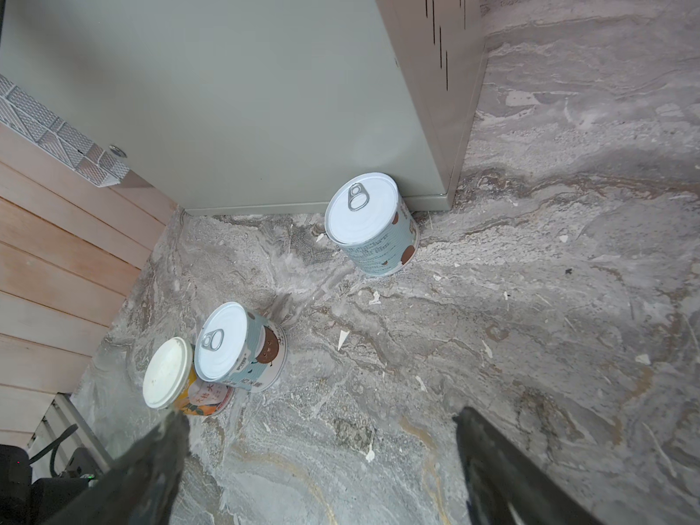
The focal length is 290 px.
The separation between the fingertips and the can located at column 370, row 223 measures 187 mm.
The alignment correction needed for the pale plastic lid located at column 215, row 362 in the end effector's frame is 98 mm to the left and 125 mm down.
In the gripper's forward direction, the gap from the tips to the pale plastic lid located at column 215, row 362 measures 151 mm.
